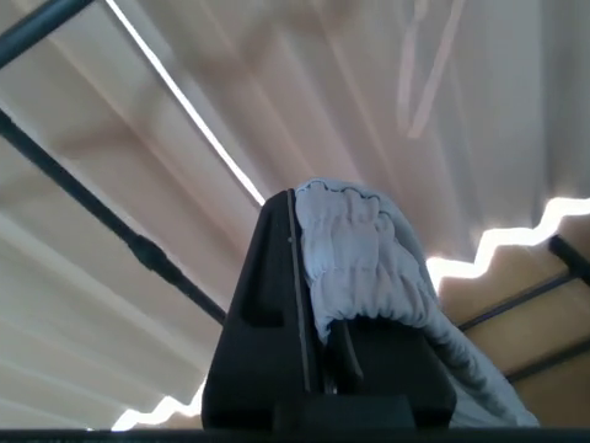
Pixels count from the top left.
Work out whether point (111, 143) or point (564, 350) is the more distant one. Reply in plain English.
In terms of distance to the camera, between point (111, 143) and point (564, 350) the larger belongs to point (564, 350).
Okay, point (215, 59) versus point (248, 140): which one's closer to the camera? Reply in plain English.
Of point (215, 59) and point (248, 140), nearest the camera position is point (215, 59).
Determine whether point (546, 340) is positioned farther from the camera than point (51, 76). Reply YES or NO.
YES
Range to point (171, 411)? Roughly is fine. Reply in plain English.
The estimated depth of point (171, 411) from the camera is 55 in.
